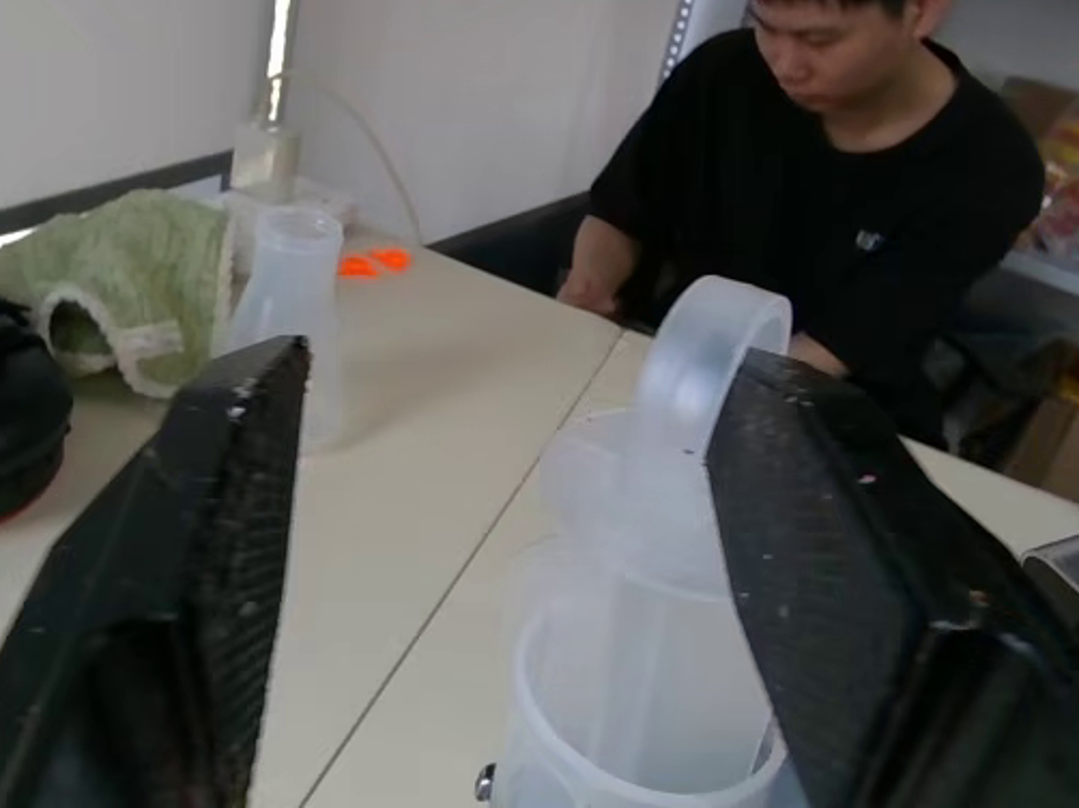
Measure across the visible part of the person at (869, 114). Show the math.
Actual span ≈ 38.8 cm
Edge pixels: (706, 41), (1041, 192)
Span in pixels = √((1041 - 706)² + (192 - 41)²) = 367 px
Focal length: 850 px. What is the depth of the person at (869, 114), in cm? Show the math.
Distance = focal length · actual span / span in pixels = 850 · 38.8 / 367 = 89.9 cm
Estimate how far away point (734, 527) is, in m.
0.089
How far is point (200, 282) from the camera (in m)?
0.530
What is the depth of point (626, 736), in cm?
11.4
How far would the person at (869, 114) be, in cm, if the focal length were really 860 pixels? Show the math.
Distance = focal length · actual span / span in pixels = 860 · 38.8 / 367 = 90.9 cm
